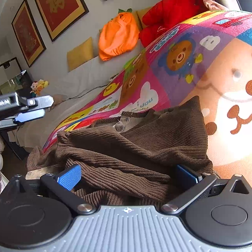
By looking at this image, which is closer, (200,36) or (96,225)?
(96,225)

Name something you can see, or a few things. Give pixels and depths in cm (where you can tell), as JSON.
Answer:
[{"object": "brown ribbed sweater", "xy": [135, 139]}, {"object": "colourful cartoon blanket", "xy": [223, 77], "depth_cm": 17.3}]

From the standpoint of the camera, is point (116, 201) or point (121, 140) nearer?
point (116, 201)

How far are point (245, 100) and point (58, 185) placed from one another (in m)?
0.209

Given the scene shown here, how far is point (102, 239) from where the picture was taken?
3.8cm

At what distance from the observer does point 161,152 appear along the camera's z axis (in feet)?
0.445

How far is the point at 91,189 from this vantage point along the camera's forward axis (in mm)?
132

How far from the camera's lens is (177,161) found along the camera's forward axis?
12.4 centimetres

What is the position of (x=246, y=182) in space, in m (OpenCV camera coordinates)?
(0.078, 0.036, 0.064)

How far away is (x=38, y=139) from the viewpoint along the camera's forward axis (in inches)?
41.71

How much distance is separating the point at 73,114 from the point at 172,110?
70.0cm

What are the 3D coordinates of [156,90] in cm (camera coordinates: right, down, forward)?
(7.8, -9.1, 35.8)

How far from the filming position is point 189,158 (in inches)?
4.81

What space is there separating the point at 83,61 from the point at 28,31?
1323mm

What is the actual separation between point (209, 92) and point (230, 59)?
6.6 cm

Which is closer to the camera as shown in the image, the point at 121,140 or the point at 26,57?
the point at 121,140

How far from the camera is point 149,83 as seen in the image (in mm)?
397

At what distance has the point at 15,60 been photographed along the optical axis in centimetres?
192.9
